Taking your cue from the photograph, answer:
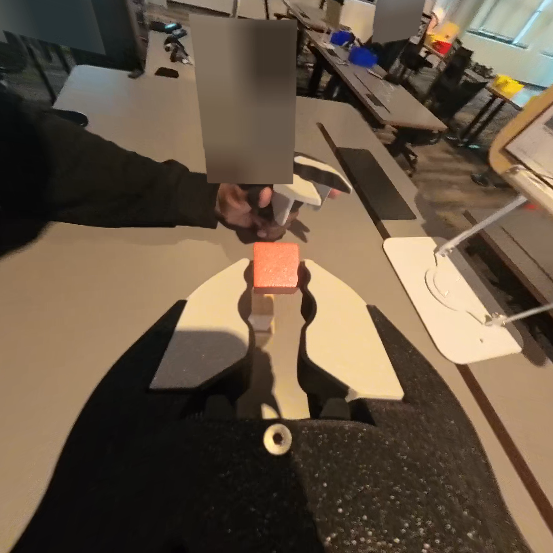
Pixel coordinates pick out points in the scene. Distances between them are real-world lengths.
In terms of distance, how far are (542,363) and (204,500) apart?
0.53 meters

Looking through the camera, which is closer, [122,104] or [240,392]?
[240,392]

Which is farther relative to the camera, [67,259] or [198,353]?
[67,259]

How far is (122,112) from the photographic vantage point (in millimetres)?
488

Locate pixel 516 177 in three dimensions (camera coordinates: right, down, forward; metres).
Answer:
(0.325, -0.134, 0.314)

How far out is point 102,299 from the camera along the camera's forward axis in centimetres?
27.5

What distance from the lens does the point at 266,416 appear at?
0.24 m

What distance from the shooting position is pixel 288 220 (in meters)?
0.33

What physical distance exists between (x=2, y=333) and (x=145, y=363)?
11.73 inches

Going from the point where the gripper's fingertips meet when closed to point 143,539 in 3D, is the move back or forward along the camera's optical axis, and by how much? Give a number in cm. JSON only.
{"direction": "back", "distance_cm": 10.6}

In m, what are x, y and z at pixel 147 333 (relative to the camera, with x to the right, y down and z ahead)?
(-0.043, 0.019, 0.077)

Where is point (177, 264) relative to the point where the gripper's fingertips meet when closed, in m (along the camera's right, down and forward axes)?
(-0.136, -0.006, 0.178)

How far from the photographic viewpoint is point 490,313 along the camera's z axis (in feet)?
1.25

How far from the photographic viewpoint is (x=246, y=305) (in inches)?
4.05

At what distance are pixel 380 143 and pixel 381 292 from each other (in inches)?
19.84

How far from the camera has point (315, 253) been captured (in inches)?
14.98

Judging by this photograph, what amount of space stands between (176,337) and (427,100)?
413.9cm

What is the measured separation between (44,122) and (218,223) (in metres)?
0.23

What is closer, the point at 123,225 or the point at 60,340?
the point at 60,340

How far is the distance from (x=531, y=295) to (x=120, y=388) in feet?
7.73

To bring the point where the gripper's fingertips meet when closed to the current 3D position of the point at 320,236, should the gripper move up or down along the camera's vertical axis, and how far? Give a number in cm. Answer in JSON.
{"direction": "up", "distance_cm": 6.0}

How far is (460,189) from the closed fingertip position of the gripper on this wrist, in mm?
3919

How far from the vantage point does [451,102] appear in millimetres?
2346

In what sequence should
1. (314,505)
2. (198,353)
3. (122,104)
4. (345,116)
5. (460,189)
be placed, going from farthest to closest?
(460,189) → (345,116) → (122,104) → (198,353) → (314,505)

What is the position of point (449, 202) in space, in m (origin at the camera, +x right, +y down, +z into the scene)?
(2.071, -0.889, 2.782)

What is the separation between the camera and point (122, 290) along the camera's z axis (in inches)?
11.26

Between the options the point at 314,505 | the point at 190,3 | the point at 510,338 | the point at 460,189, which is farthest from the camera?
the point at 190,3
